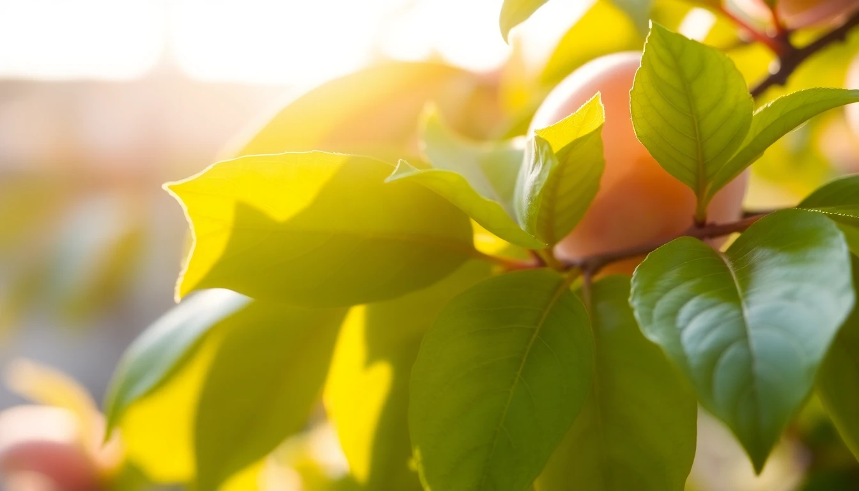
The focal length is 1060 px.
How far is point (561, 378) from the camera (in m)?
0.281
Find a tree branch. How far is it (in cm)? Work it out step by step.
Pixel: (656, 244)
Opposite edges: (568, 266), (766, 215)
Size in pixels = sqrt((766 - 568)**2 + (266 - 215)**2) = 204 px
Actual size ~ 6.1 cm
Depth = focal length * actual size / size in pixels = 1060 * 6.1 / 204 = 31.7 cm
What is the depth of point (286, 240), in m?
0.300
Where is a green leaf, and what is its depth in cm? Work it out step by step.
Pixel: (317, 229)
Opposite edges: (189, 221), (470, 239)
Size in pixels = sqrt((470 - 189)**2 + (239 - 221)**2) = 282 px
Actual size ~ 8.1 cm
Depth = focal length * actual size / size in pixels = 1060 * 8.1 / 282 = 30.4 cm
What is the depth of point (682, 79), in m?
0.269
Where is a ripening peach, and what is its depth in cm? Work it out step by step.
Pixel: (627, 170)
Opposite edges: (579, 69), (658, 237)
Size in pixels = sqrt((658 - 579)**2 + (237 - 69)**2) = 186 px
Actual size ~ 5.7 cm
Depth = focal length * actual size / size in pixels = 1060 * 5.7 / 186 = 32.5 cm
